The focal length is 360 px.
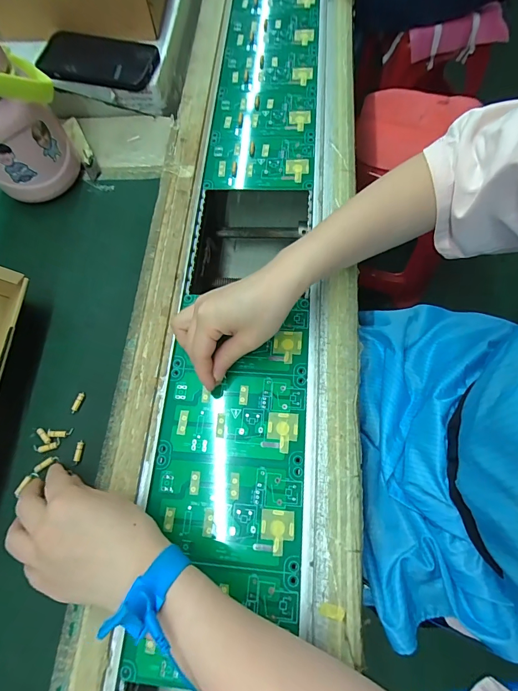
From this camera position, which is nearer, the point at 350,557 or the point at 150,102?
the point at 350,557

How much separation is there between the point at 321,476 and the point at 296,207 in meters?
0.392

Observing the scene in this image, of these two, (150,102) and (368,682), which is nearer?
(368,682)

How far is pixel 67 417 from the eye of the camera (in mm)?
342

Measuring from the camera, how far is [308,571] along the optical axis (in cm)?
29.0

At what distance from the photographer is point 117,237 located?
41.2 cm

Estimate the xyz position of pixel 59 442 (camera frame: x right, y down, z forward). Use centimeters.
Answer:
(-18.7, 9.1, 33.4)

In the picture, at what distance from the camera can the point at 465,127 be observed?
1.012 ft

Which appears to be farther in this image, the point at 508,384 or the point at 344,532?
the point at 344,532

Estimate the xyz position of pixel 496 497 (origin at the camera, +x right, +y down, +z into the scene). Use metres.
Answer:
(0.173, 0.111, 0.260)

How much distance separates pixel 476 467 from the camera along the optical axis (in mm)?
289

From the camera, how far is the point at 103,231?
416 millimetres

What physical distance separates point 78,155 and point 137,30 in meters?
0.191

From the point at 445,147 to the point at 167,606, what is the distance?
0.418 m

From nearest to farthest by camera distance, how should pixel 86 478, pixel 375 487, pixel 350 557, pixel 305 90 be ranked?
pixel 350 557
pixel 86 478
pixel 375 487
pixel 305 90

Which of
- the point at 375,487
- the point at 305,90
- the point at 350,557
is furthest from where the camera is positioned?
the point at 305,90

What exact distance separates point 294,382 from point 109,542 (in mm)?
201

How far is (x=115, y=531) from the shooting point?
25.2 cm

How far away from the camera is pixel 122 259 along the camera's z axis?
39.8cm

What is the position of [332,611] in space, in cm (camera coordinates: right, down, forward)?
(5.7, 20.5, 27.5)

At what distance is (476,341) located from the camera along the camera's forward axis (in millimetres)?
463

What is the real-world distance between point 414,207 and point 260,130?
0.832ft

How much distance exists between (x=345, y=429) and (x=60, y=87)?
0.529 metres
